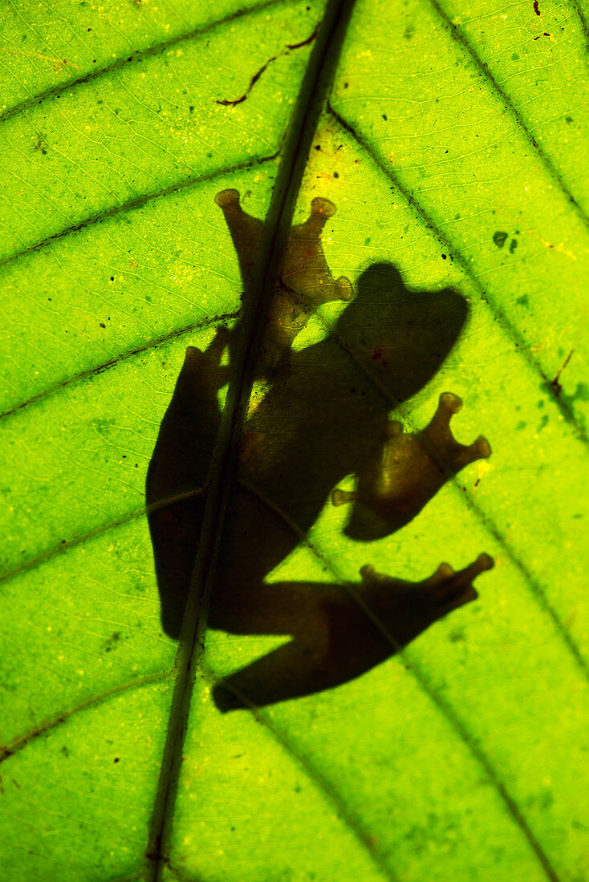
[INFO] the tree frog silhouette @ 309,468 camera distance (inches): 3
[INFO] distance from camera to the spot at 569,372 (inches): 3
[INFO] the spot at 201,554 depth from viewpoint (inches): 3
